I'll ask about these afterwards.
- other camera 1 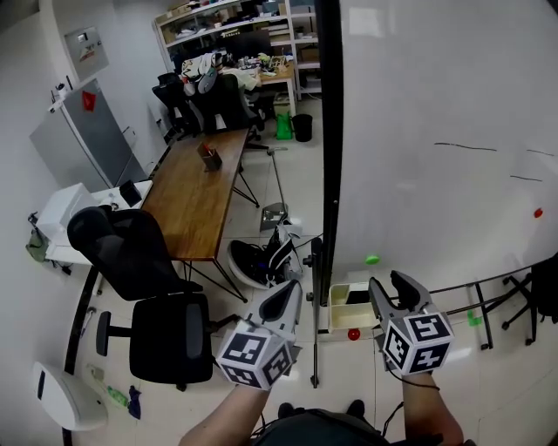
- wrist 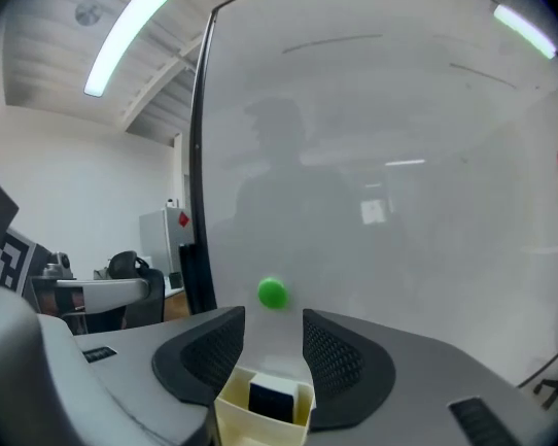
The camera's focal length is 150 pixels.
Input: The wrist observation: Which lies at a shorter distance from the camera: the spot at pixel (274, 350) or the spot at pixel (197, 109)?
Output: the spot at pixel (274, 350)
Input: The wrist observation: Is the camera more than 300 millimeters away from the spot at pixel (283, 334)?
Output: no
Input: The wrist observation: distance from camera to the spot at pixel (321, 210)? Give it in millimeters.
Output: 145 millimeters
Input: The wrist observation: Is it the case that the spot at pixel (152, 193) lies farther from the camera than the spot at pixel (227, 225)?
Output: yes
